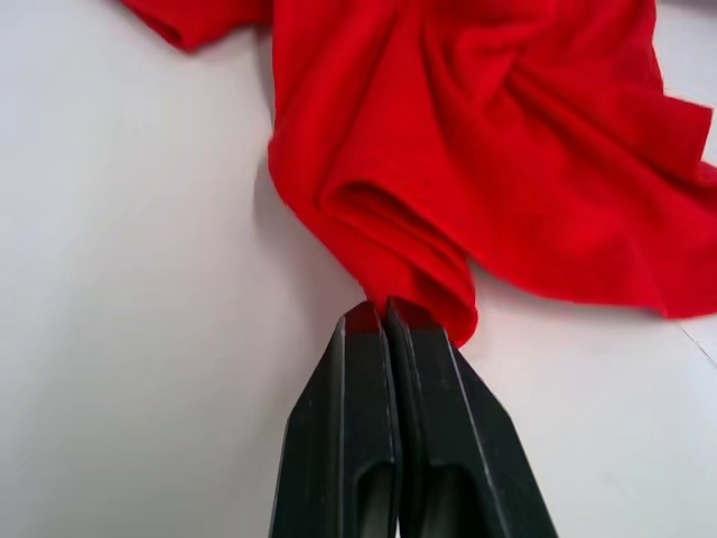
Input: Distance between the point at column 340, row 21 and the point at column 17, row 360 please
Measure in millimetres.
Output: 150
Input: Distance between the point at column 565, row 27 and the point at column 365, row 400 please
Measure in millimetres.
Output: 209
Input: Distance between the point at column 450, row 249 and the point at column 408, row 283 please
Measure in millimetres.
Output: 18
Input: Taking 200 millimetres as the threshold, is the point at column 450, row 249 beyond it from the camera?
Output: nope
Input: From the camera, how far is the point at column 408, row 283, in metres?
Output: 0.115
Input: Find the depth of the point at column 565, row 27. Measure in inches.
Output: 7.8
